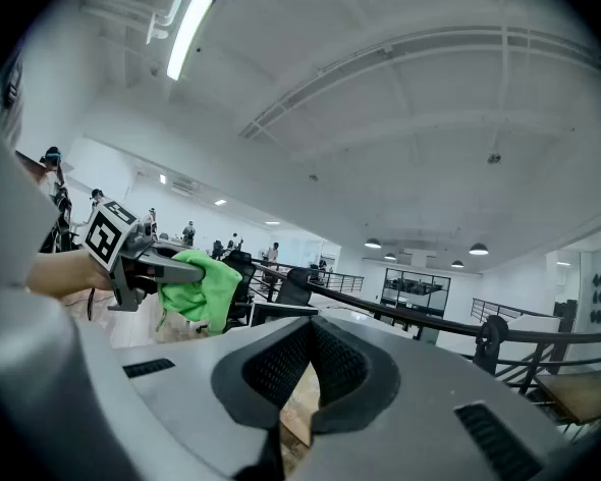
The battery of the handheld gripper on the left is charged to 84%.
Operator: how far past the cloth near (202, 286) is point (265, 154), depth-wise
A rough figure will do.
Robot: ~3.0 m
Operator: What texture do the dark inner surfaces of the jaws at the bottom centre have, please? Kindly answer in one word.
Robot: Meshed
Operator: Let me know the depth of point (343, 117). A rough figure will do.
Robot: ~2.2 m
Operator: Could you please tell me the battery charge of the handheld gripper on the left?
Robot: It is 84%.
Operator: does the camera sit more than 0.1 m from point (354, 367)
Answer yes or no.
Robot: no
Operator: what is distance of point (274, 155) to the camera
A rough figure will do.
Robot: ~3.4 m
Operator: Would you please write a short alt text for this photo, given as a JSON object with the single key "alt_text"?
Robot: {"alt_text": "Wide-angle view from a gripper in a large white room, with another handheld gripper holding a piece of fabric on the left and a railing behind."}
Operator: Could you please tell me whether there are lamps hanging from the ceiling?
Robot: Yes, several lamps hang from the ceiling.
